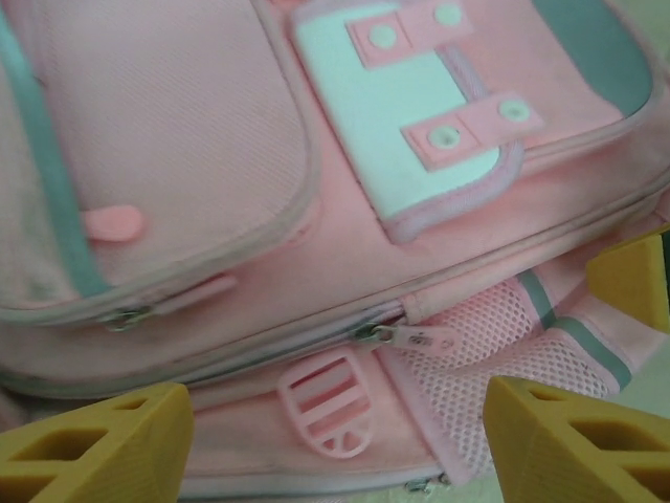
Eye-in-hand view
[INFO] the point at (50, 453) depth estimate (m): 0.071
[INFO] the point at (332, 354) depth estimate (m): 0.162
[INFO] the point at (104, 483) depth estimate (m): 0.062
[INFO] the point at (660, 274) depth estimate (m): 0.135
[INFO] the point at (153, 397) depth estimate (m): 0.083
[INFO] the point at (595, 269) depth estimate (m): 0.155
